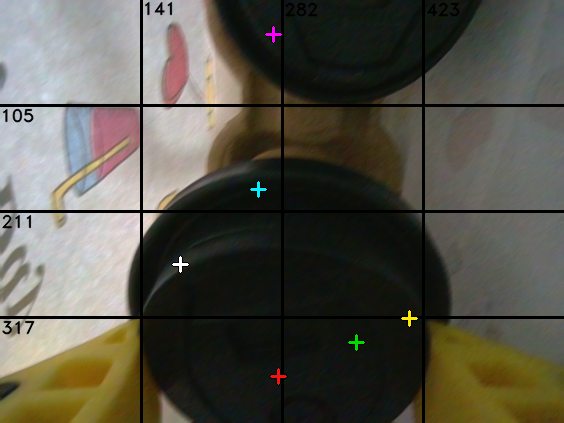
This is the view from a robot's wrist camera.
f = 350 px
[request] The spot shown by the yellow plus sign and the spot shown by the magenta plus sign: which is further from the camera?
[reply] spot shown by the magenta plus sign
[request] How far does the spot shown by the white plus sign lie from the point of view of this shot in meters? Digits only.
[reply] 0.070
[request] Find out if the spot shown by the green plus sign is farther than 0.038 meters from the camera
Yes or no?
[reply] yes
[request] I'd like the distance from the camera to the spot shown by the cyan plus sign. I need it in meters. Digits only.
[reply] 0.079
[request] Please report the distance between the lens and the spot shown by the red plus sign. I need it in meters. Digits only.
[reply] 0.081
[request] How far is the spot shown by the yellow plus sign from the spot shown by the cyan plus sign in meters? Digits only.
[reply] 0.043
